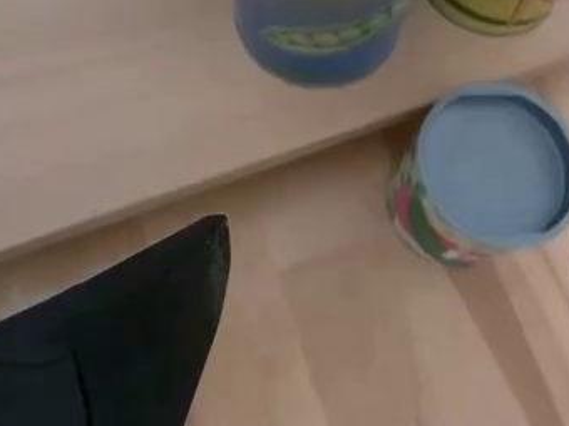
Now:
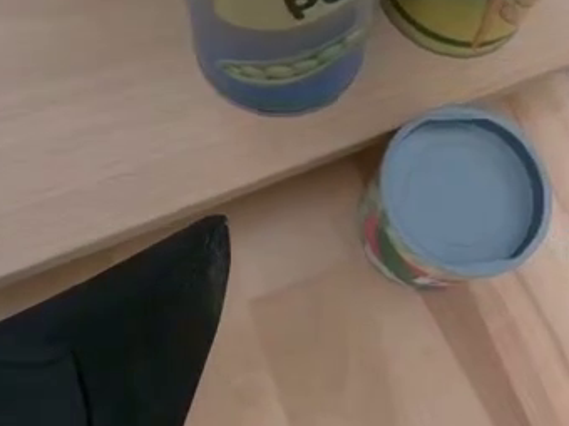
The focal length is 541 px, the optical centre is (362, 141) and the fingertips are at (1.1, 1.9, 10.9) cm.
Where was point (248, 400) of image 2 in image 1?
[275, 370]
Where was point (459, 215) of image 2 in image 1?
[492, 188]
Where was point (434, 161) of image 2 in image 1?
[469, 135]
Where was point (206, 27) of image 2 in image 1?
out of view
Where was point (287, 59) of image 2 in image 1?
[335, 26]
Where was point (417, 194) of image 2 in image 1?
[452, 167]
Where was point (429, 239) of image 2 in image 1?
[462, 211]
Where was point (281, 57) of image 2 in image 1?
[330, 24]
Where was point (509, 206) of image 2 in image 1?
[541, 182]
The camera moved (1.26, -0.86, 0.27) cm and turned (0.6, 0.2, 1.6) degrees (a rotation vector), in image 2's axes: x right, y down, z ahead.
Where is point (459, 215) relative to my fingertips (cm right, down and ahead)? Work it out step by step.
In image 1: (492, 188)
Lens distortion: small
Corrected for the turn = (492, 188) rotated by (-0.6, -0.2, -1.6) degrees = (491, 190)
Parallax in x = 491 − 459 = 32 px
Pixels from centre = 491 − 362 = 129 px
Depth = (focal length × move right − pixels from centre × move ahead) ÷ parallax = (541 × 1.26 − 129 × 0.27) ÷ 32 = (681.66 − 34.83) ÷ 32 = 646.83 ÷ 32 = 20.2 cm
Right of the camera = (x − centre x) × depth ÷ focal length = (459 − 362) × 20.2 ÷ 541 = 3.6 cm
Down from the camera = (y − centre y) × depth ÷ focal length = (215 − 141) × 20.2 ÷ 541 = 2.8 cm
From the fingertips = (right, down, depth) − fingertips = (3.6, 2.8, 20.2) − (1.1, 1.9, 10.9) = (2.5, 0.9, 9.3) cm
Between the fingers? no
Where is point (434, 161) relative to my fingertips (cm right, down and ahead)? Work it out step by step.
In image 1: (469, 135)
Lens distortion: small
Corrected for the turn = (469, 135) rotated by (-0.6, -0.2, -1.6) degrees = (467, 138)
Parallax in x = 467 − 434 = 33 px
Pixels from centre = 467 − 362 = 105 px
Depth = (focal length × move right − pixels from centre × move ahead) ÷ parallax = (541 × 1.26 − 105 × 0.27) ÷ 33 = (681.66 − 28.35) ÷ 33 = 653.31 ÷ 33 = 19.8 cm
Right of the camera = (x − centre x) × depth ÷ focal length = (434 − 362) × 19.8 ÷ 541 = 2.6 cm
Down from the camera = (y − centre y) × depth ÷ focal length = (161 − 141) × 19.8 ÷ 541 = 0.7 cm
From the fingertips = (right, down, depth) − fingertips = (2.6, 0.7, 19.8) − (1.1, 1.9, 10.9) = (1.5, -1.2, 8.9) cm
Between the fingers? no
